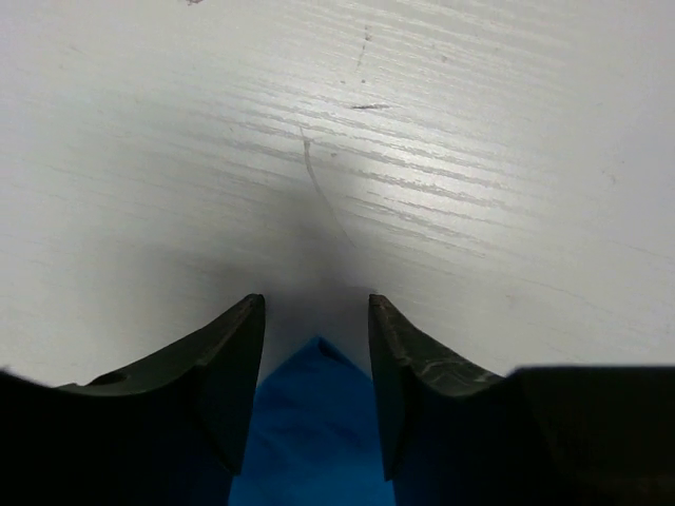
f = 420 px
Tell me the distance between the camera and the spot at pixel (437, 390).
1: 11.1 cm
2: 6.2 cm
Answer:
2: 6.2 cm
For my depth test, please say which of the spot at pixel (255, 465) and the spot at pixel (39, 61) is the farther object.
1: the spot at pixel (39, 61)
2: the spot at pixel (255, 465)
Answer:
2: the spot at pixel (255, 465)
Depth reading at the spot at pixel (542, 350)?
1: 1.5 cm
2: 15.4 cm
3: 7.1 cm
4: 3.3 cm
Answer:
2: 15.4 cm
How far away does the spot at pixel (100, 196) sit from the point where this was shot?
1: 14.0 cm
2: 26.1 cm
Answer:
1: 14.0 cm
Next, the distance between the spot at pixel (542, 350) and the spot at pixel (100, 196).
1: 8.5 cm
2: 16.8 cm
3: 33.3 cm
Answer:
2: 16.8 cm
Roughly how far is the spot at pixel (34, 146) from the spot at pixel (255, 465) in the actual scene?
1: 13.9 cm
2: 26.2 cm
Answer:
1: 13.9 cm
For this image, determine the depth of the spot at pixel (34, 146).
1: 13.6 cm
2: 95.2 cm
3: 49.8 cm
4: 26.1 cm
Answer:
1: 13.6 cm
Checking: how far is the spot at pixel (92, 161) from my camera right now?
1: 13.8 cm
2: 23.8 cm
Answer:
1: 13.8 cm
